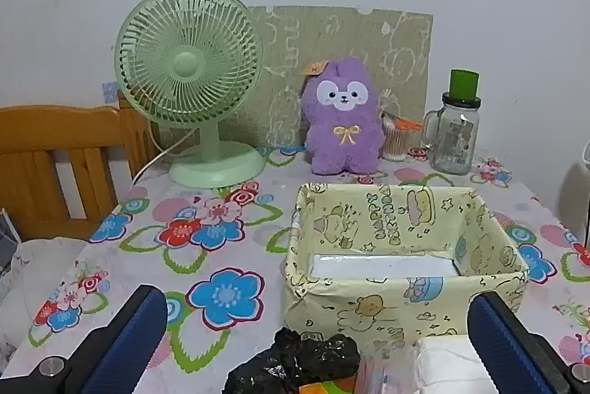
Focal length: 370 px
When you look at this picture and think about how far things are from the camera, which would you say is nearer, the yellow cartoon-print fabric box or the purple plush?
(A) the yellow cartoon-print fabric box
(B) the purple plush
A
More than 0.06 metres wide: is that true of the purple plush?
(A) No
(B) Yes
B
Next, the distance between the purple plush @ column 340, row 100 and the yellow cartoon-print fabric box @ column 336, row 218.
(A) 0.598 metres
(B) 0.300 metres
B
